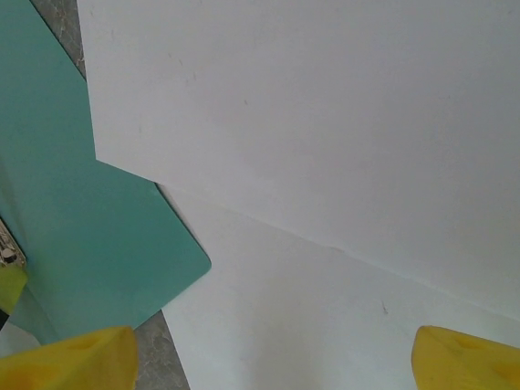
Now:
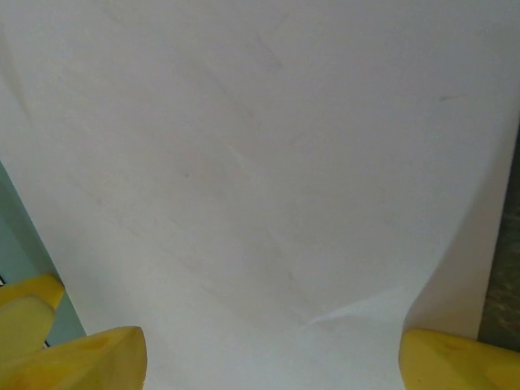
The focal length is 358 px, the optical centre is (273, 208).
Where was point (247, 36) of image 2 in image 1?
out of view
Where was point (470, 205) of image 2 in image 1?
out of view
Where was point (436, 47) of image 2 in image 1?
out of view
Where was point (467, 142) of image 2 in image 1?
out of view
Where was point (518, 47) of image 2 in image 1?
out of view
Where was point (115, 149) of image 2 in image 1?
out of view
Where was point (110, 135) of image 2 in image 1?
out of view
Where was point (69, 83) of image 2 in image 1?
out of view
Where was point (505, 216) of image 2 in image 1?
out of view
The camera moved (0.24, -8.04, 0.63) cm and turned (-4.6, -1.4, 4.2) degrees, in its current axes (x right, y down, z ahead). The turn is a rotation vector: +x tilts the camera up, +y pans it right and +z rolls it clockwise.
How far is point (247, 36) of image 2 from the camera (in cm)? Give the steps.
Match in image 1: out of view, so can't triangulate
Depth ≈ 7.8 cm
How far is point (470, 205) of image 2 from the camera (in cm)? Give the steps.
Match in image 1: out of view, so can't triangulate
Depth ≈ 6.8 cm
